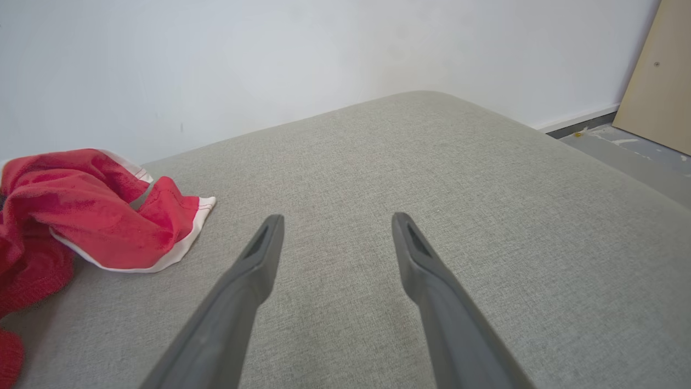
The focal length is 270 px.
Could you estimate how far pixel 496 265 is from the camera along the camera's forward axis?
17.9cm

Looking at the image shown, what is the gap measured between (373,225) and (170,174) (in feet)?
0.921

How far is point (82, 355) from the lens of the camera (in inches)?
6.55

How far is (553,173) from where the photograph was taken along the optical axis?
9.60 inches

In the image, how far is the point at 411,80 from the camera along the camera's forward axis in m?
0.631

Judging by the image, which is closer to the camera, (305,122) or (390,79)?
(305,122)

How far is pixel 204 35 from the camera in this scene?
47.9 centimetres

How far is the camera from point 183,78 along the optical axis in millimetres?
505

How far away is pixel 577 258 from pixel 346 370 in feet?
0.546

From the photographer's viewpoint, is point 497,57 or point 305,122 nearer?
point 305,122

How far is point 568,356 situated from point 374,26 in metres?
0.600

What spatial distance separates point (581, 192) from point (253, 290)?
0.270 m

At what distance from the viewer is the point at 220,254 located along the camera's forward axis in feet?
0.700

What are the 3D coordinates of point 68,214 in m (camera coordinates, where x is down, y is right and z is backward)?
(0.013, -0.185, -0.171)

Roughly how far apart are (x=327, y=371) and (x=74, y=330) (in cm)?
18.4

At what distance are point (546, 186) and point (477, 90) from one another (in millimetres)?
558

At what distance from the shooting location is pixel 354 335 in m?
0.160

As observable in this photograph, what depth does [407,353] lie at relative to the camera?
15.0 centimetres

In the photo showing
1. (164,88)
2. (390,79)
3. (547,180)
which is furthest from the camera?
(390,79)

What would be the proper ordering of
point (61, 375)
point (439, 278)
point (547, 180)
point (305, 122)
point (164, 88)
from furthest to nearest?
point (164, 88)
point (305, 122)
point (547, 180)
point (61, 375)
point (439, 278)

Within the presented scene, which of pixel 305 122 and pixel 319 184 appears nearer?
pixel 319 184

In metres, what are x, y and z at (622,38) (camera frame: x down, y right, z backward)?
(-0.465, 0.823, -0.740)

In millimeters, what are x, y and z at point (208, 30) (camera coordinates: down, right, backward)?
(-298, -250, -476)
